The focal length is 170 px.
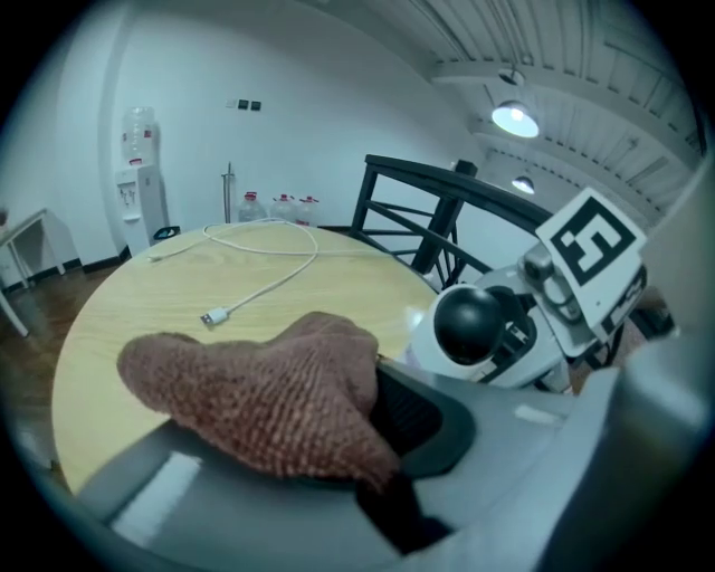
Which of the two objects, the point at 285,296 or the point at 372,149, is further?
the point at 372,149

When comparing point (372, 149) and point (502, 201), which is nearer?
point (502, 201)

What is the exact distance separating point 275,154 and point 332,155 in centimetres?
60.6

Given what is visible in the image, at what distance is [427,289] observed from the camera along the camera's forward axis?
31.5 cm

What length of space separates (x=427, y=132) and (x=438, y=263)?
1999mm

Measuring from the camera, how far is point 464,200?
0.441 meters

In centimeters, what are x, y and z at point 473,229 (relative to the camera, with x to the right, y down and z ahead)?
(275.1, -116.1, 353.2)

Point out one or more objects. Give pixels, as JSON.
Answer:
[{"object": "cloth", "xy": [263, 384]}]

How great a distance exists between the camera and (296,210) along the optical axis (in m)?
1.687

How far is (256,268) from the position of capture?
0.228 m

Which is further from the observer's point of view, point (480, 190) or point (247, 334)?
point (480, 190)

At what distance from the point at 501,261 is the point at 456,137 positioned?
2769 mm

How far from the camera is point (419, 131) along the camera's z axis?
187.5 centimetres

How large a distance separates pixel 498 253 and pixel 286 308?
446.5 cm

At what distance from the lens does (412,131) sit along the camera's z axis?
1834 millimetres

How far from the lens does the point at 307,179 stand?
1611 millimetres

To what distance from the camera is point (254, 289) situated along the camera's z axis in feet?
0.636

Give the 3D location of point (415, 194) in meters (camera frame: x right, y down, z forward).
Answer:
(0.906, -1.346, 2.501)
